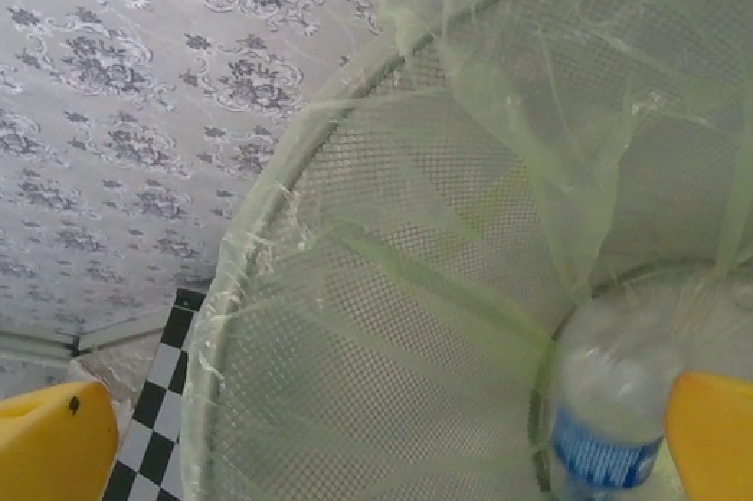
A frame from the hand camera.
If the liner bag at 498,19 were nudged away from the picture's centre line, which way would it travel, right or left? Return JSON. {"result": "right"}
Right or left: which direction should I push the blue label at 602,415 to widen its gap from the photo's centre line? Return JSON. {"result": "right"}
